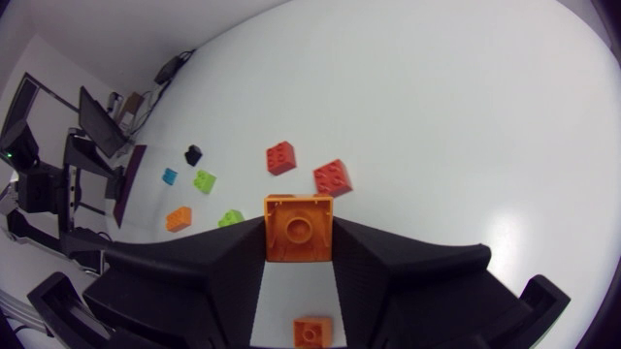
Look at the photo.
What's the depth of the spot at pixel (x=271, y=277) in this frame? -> 8.9 inches
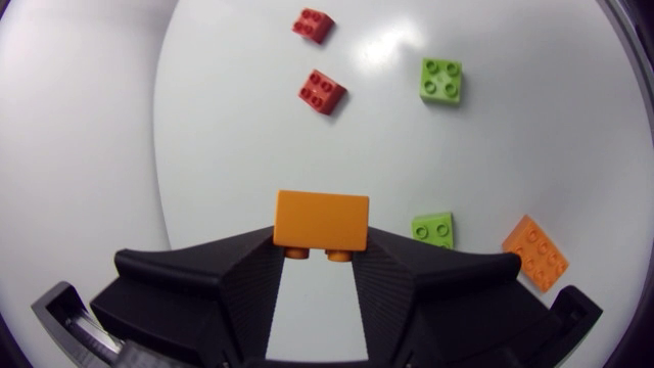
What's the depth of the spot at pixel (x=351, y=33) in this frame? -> 8.0 inches
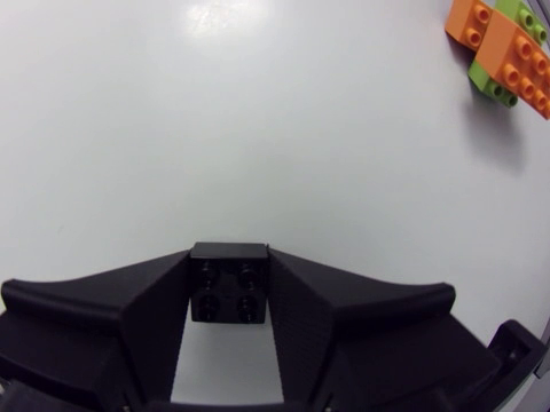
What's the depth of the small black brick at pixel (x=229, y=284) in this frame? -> 4.0 inches
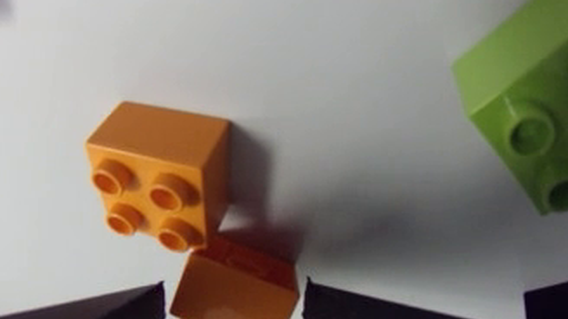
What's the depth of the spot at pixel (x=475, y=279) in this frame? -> 4.4 inches
